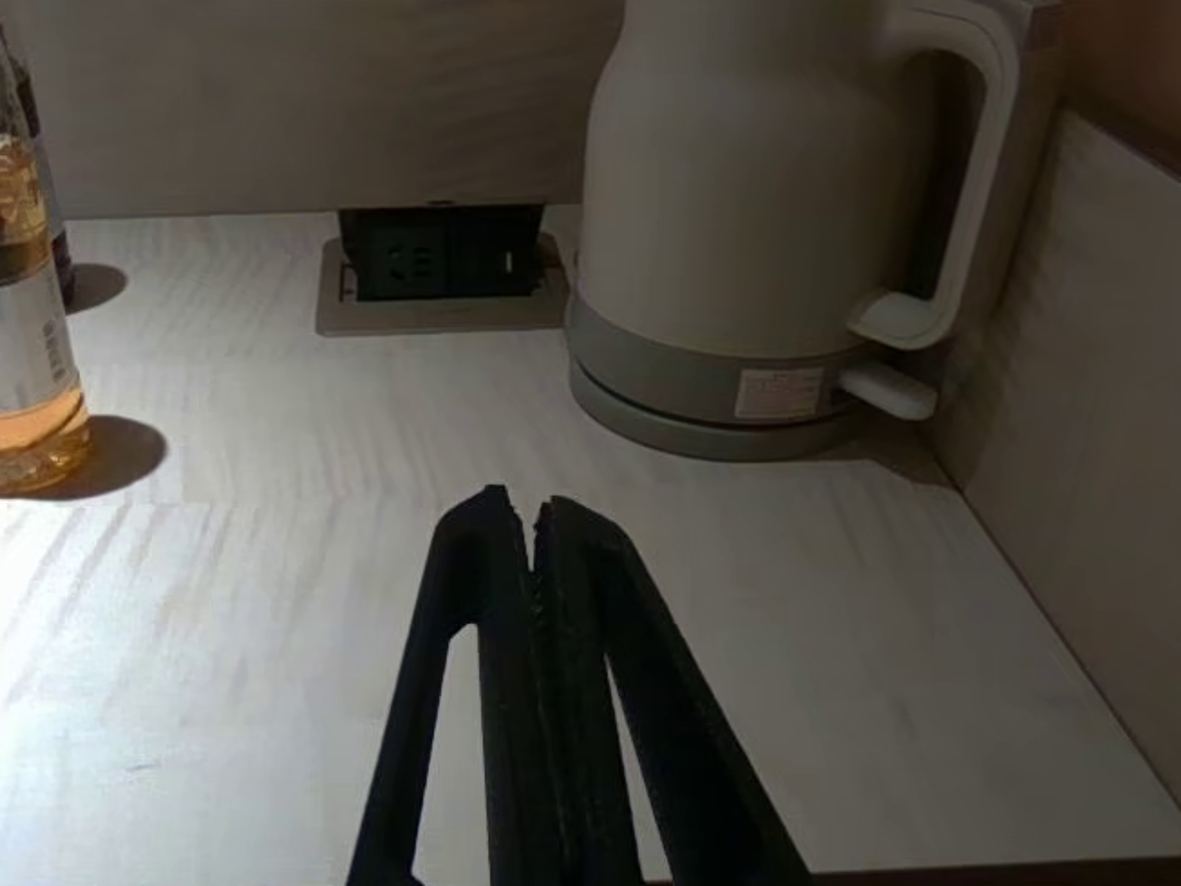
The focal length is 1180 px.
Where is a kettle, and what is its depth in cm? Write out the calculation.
Location: (742, 329)
Opposite edges: (586, 161), (1012, 238)
Apparent size = √((1012 - 586)² + (238 - 161)²) = 433 px
Real size ≈ 16.7 cm
Distance = focal length × real size / apparent size = 1180 × 16.7 / 433 = 45.5 cm
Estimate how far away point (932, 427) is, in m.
0.49
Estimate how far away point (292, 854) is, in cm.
33.7
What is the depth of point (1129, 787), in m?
0.36
